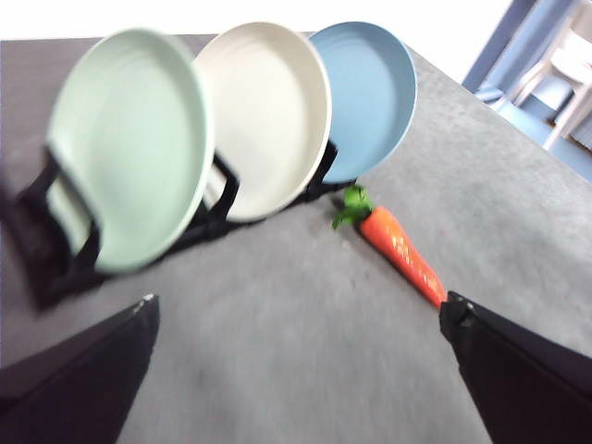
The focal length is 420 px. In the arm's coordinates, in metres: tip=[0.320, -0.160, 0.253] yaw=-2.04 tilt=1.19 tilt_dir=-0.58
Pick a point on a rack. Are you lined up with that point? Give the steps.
Rack: pixel (55, 269)
Spot straight below the gripper: below the image
Gap right in the image ~ -0.155 m
Gap up in the image ~ 0.153 m
Image right, in the arm's axes = (cos(yaw), sin(yaw)) = (cos(-2.04), sin(-2.04)) = (-0.452, -0.892)
Image up, in the arm's axes = (-sin(yaw), cos(yaw)) = (0.892, -0.452)
Move = gap right * image right + gap up * image up = -0.155 * (-0.452, -0.892) + 0.153 * (0.892, -0.452) = (0.207, 0.069) m
Goal = tip + move = (0.320, -0.160) + (0.207, 0.069) = (0.527, -0.091) m
Length of the move = sqrt(0.207**2 + 0.069**2) = 0.218 m
Lined up (within 0.02 m)? 0.218 >= 0.02, so no
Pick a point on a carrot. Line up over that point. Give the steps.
Carrot: pixel (400, 252)
Spot straight below the gripper: below the image
Gap right in the image ~ 0.178 m
Gap up in the image ~ 0.253 m
Image right, in the arm's axes = (cos(yaw), sin(yaw)) = (cos(-2.04), sin(-2.04)) = (-0.452, -0.892)
Image up, in the arm's axes = (-sin(yaw), cos(yaw)) = (0.892, -0.452)
Move = gap right * image right + gap up * image up = 0.178 * (-0.452, -0.892) + 0.253 * (0.892, -0.452) = (0.145, -0.273) m
Goal = tip + move = (0.320, -0.160) + (0.145, -0.273) = (0.465, -0.433) m
Length of the move = sqrt(0.145**2 + (-0.273)**2) = 0.309 m
Already lined up (within 0.02 m)? 0.309 >= 0.02, so no
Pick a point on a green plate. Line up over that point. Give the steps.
Green plate: pixel (129, 148)
Spot straight below the gripper: below the image
Gap right in the image ~ -0.122 m
Gap up in the image ~ 0.248 m
Image right, in the arm's axes = (cos(yaw), sin(yaw)) = (cos(-2.04), sin(-2.04)) = (-0.452, -0.892)
Image up, in the arm's axes = (-sin(yaw), cos(yaw)) = (0.892, -0.452)
Move = gap right * image right + gap up * image up = -0.122 * (-0.452, -0.892) + 0.248 * (0.892, -0.452) = (0.276, -0.003) m
Goal = tip + move = (0.320, -0.160) + (0.276, -0.003) = (0.596, -0.163) m
Length of the move = sqrt(0.276**2 + (-0.003)**2) = 0.276 m
Already lined up (within 0.02 m)? 0.276 >= 0.02, so no
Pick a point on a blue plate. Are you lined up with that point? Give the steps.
Blue plate: pixel (370, 92)
Spot straight below the gripper: below the image
Gap right in the image ~ 0.118 m
Gap up in the image ~ 0.417 m
Image right, in the arm's axes = (cos(yaw), sin(yaw)) = (cos(-2.04), sin(-2.04)) = (-0.452, -0.892)
Image up, in the arm's axes = (-sin(yaw), cos(yaw)) = (0.892, -0.452)
Move = gap right * image right + gap up * image up = 0.118 * (-0.452, -0.892) + 0.417 * (0.892, -0.452) = (0.319, -0.294) m
Goal = tip + move = (0.320, -0.160) + (0.319, -0.294) = (0.639, -0.454) m
Length of the move = sqrt(0.319**2 + (-0.294)**2) = 0.434 m
Lined up (within 0.02 m)? 0.434 >= 0.02, so no
